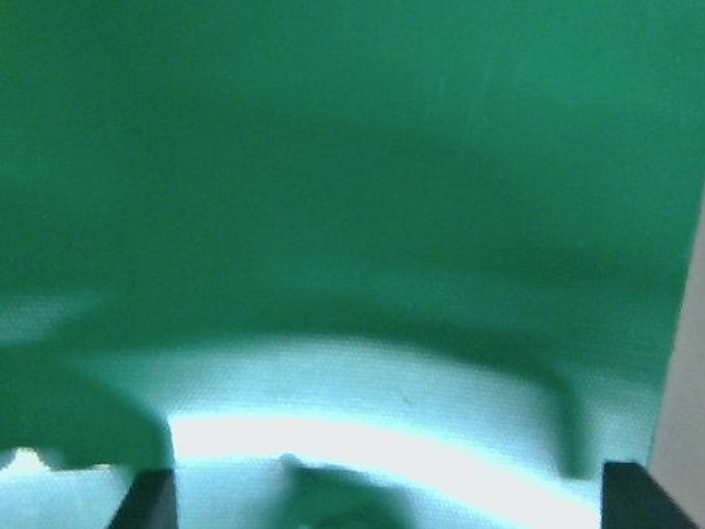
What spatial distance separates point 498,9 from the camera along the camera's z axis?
5.31 inches

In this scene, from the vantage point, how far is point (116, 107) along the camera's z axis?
0.419 feet

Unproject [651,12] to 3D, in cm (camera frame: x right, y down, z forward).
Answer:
(6.1, -5.1, 14.0)

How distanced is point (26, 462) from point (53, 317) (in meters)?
0.03

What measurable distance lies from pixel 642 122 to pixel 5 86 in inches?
4.94

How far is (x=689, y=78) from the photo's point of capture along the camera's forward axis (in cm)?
14.4

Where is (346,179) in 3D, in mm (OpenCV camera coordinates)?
(-1, -17, 137)

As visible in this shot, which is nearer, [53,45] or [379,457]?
[53,45]

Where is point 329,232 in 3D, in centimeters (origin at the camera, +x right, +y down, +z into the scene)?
(-0.5, -0.6, 13.9)

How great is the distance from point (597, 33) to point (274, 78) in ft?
0.22

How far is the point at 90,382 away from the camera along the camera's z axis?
137 millimetres

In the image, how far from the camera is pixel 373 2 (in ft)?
0.43

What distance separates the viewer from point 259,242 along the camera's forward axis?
13.7cm

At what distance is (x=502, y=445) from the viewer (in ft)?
0.51

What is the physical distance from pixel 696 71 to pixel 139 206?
0.383 ft

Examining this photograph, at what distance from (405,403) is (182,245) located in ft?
0.19

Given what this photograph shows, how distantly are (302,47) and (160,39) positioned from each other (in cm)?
2.7

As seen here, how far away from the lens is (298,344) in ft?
0.47

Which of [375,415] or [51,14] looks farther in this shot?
[375,415]

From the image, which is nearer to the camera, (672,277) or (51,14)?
(51,14)

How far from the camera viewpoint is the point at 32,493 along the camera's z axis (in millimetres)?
140
